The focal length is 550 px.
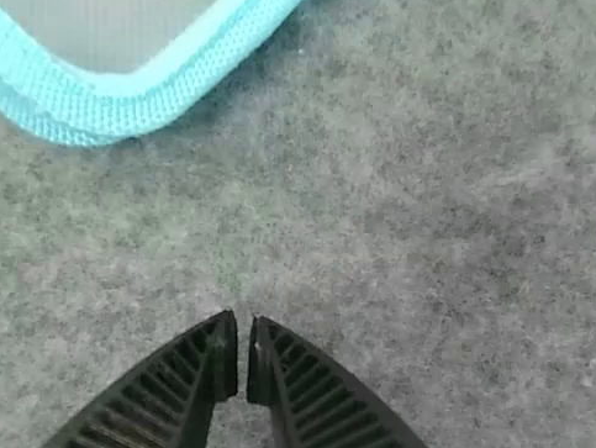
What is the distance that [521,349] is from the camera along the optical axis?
0.562 ft

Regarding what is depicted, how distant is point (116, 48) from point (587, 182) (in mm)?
147

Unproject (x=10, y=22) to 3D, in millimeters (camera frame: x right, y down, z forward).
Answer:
(-72, -51, 141)

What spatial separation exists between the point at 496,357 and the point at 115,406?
117mm

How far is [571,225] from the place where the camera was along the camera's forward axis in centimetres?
17.7

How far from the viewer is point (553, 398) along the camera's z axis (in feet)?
0.562

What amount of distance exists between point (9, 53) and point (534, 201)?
155mm

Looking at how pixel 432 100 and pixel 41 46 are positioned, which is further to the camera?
pixel 432 100

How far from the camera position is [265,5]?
155 mm

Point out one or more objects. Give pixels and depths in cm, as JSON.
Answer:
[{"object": "pouch", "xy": [90, 109], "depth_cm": 14.3}]

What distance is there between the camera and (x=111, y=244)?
15.5cm

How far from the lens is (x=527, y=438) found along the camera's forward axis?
16.9 cm

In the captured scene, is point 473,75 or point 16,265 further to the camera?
point 473,75

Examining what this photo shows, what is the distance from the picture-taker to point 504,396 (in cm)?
16.9

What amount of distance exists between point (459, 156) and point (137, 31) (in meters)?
0.101

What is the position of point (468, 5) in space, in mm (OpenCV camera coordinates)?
(53, -68, 178)

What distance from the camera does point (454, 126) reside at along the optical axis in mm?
175

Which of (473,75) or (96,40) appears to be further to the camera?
(473,75)
